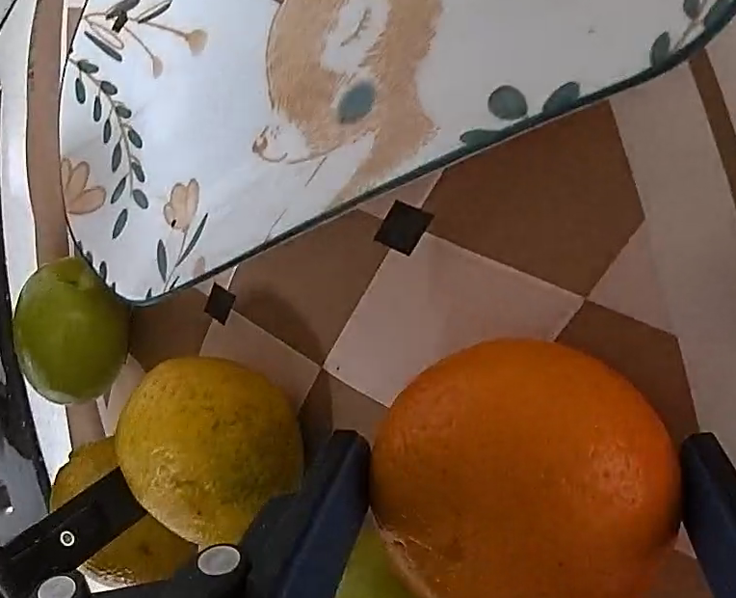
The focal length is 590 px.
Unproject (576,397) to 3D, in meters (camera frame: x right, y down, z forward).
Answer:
(0.036, 0.017, 0.097)

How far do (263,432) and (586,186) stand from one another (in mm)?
107

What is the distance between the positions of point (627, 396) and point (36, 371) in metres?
0.23

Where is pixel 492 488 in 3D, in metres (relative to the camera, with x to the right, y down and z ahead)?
(0.020, 0.032, 0.096)

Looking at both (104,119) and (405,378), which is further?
(104,119)

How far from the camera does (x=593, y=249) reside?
12.5 centimetres

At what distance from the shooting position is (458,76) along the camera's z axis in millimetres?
129

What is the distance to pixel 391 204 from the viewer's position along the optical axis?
15.8cm

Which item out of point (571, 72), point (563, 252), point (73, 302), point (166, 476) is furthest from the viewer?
point (73, 302)

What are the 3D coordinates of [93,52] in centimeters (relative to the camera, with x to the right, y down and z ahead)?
(-12.5, -10.2, 22.4)

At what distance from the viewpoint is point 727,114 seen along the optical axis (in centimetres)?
10.3

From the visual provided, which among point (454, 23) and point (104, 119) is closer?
point (454, 23)

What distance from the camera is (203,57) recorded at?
0.19m

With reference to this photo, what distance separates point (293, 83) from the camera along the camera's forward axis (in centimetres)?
16.7

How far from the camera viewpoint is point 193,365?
0.17 metres

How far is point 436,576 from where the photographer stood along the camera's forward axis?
4.05 inches

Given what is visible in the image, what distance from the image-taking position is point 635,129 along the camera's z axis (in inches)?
4.57

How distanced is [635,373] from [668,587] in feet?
0.18

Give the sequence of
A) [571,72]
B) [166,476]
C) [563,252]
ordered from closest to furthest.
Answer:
[571,72] → [563,252] → [166,476]

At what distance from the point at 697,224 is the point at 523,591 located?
8.2 cm

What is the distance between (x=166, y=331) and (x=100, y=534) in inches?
3.41

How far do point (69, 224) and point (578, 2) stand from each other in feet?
0.66

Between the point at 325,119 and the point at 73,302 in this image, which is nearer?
the point at 325,119
